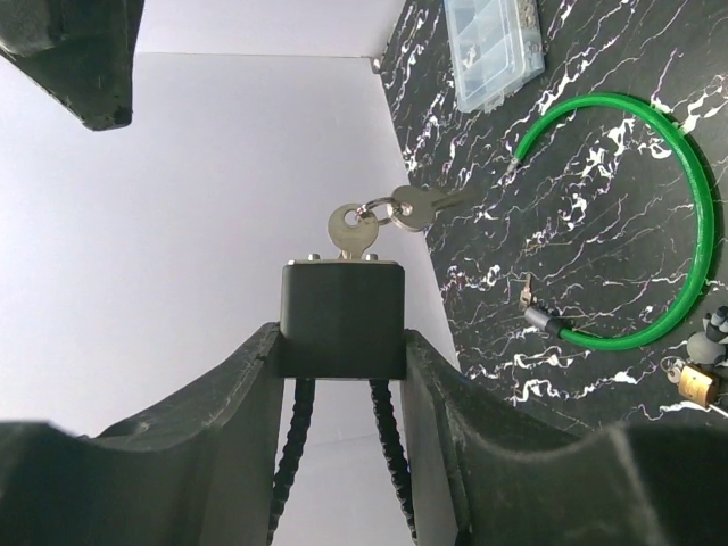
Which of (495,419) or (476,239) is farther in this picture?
(476,239)

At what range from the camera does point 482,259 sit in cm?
75.2

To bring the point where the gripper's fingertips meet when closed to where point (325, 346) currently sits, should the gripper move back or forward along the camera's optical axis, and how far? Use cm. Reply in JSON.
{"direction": "back", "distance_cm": 2.1}

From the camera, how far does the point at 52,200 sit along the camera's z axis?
80.0cm

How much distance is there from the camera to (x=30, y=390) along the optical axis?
27.45 inches

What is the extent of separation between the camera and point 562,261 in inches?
23.16

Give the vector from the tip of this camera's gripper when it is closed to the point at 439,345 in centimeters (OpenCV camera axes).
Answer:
(14.2, 11.1, 73.8)

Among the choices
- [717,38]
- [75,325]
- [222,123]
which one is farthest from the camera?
[222,123]

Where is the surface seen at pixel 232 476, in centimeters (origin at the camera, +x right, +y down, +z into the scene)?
(-2.0, 3.1, 7.5)

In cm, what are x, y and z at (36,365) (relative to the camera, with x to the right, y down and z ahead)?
(-48.7, 13.8, 71.0)

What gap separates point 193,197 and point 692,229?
73.9cm

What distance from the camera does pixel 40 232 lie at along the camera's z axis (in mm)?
777

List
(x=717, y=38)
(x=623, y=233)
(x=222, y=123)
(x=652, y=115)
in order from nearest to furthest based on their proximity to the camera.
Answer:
(x=717, y=38) < (x=652, y=115) < (x=623, y=233) < (x=222, y=123)

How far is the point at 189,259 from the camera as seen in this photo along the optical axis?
2.710 feet

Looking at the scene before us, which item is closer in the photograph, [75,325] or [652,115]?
[652,115]

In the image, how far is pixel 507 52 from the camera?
57.9 cm

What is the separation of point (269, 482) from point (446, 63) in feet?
2.61

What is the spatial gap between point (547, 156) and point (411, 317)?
0.40 metres

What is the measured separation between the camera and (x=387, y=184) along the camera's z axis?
986 mm

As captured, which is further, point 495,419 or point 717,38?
point 717,38

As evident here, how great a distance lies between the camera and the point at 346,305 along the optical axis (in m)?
0.13

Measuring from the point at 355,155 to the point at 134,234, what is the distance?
1.452ft

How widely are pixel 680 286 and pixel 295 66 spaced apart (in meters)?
0.85

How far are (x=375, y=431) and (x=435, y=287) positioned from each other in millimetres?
282

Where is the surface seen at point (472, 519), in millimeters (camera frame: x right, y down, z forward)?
(14, 31, 62)

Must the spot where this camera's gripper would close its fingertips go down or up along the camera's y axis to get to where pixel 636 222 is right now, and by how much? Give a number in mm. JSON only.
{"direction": "up", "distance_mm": 68}

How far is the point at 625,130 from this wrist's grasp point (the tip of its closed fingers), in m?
0.45
